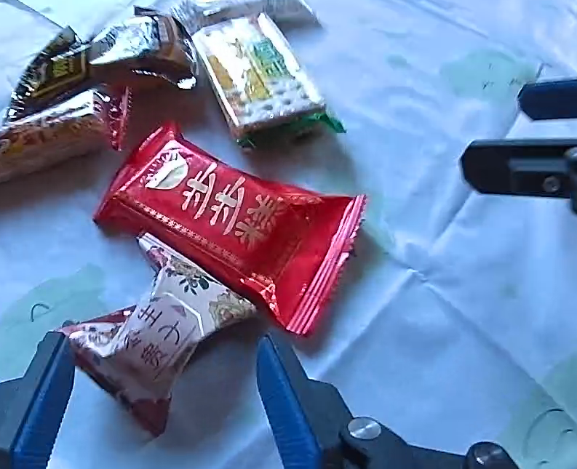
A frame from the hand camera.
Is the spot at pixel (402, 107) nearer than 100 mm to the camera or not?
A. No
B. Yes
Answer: A
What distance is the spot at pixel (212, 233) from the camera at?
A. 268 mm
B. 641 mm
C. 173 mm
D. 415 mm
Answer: C
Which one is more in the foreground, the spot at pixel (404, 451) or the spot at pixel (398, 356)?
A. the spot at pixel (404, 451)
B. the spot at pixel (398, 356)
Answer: A
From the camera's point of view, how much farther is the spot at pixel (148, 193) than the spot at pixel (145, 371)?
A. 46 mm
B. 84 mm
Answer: A
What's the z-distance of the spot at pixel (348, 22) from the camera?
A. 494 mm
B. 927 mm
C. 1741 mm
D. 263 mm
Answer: D
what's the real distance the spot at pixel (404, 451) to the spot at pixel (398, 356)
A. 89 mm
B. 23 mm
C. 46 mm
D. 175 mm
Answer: A
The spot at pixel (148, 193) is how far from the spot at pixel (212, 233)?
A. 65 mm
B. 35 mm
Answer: B
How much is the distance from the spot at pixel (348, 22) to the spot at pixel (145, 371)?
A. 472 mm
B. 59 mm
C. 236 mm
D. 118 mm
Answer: C
